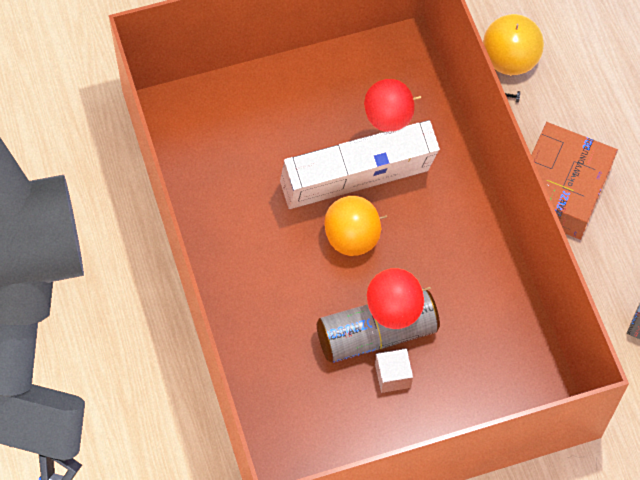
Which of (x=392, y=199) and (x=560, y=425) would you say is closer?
(x=560, y=425)

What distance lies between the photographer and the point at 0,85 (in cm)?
202.6

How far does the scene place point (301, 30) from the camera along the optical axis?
6.623ft

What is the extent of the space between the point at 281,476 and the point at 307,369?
0.131m

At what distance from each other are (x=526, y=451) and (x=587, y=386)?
0.340ft

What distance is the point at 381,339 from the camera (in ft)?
6.020

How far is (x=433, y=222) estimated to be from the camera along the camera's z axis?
1.946 m

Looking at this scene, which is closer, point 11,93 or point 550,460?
point 550,460

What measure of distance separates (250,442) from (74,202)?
0.373 m

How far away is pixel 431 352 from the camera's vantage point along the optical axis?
6.141 feet

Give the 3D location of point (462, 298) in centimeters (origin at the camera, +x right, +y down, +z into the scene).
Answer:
(16.7, 6.8, 190.3)

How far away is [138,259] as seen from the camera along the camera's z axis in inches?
75.69

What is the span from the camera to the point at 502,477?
1.810 meters

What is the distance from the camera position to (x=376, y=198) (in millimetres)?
1959

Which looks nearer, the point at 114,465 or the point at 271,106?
the point at 114,465

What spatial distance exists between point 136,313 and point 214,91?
1.022 ft

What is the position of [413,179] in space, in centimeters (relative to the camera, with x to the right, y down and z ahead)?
(11.3, -7.3, 197.1)

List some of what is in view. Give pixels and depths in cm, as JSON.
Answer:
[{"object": "can", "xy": [368, 333], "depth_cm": 182.9}]
